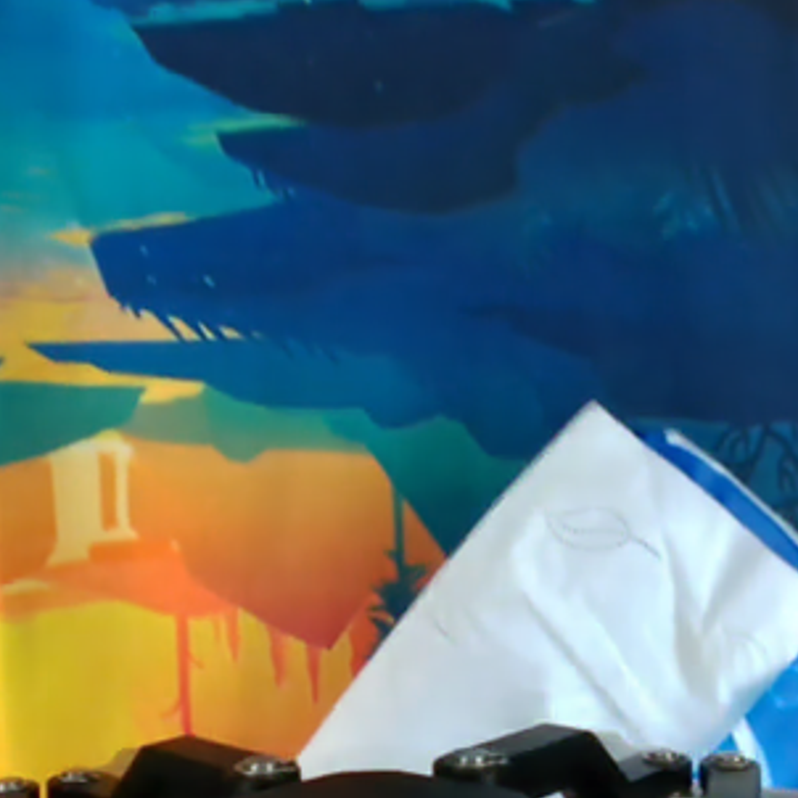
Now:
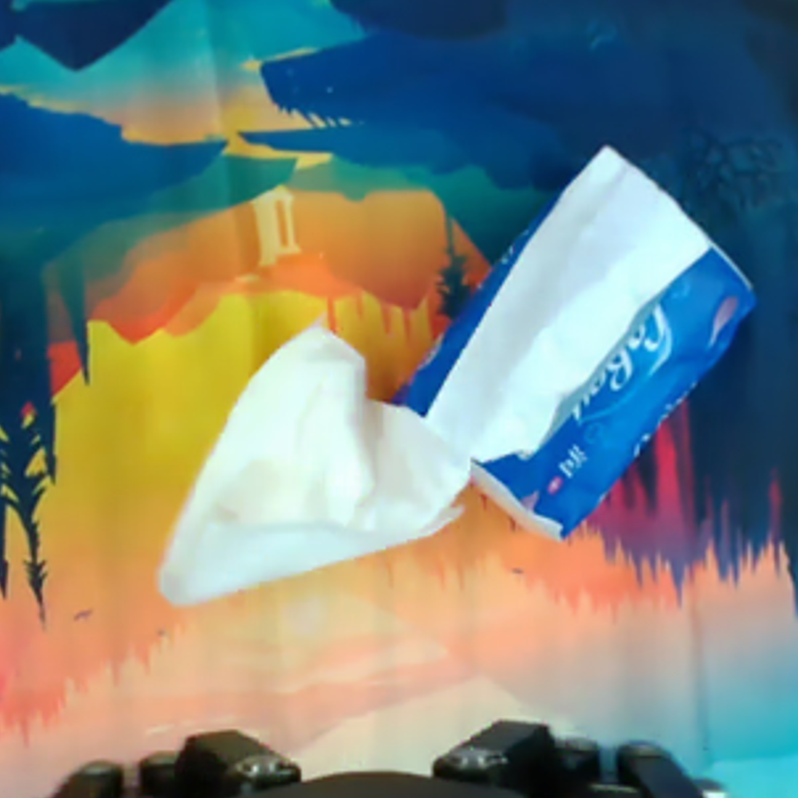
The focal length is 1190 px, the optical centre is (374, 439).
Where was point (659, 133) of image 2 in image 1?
[780, 386]
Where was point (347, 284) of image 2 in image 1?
[215, 596]
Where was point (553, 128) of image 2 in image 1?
[590, 364]
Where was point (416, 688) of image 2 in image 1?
out of view
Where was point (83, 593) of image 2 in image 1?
out of view
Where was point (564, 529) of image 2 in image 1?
out of view
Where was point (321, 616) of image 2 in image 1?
out of view
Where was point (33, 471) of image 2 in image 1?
out of view
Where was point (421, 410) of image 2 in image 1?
out of view
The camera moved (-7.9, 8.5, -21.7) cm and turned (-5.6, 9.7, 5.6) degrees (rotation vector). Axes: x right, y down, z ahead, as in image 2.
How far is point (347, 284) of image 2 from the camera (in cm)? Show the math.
Same point in image 1: (215, 596)
Lens distortion: small
With the camera's turn undone = (215, 596) rotated by (5.6, -9.7, -5.6) degrees = (17, 508)
Disparity in x = 17 - 347 = -330 px
Pixels from centre = 17 - 374 = -357 px
Depth = (focal length * move right - pixels from centre * move ahead) / disparity = (1190 * (-7.9) - (-357) * (-21.7)) / (-330) = (-9401 - 7746.9) / (-330) = -17147.9 / (-330) = 52.0 cm
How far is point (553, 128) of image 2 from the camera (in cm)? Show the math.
Same point in image 1: (590, 364)
Lens distortion: small
With the camera's turn undone = (590, 364) rotated by (5.6, -9.7, -5.6) degrees = (374, 237)
Disparity in x = 374 - 553 = -179 px
Pixels from centre = 374 - 374 = 0 px
Depth = (focal length * move right - pixels from centre * move ahead) / disparity = (1190 * (-7.9) - 0 * (-21.7)) / (-179) = (-9401 - 0) / (-179) = -9401 / (-179) = 52.5 cm
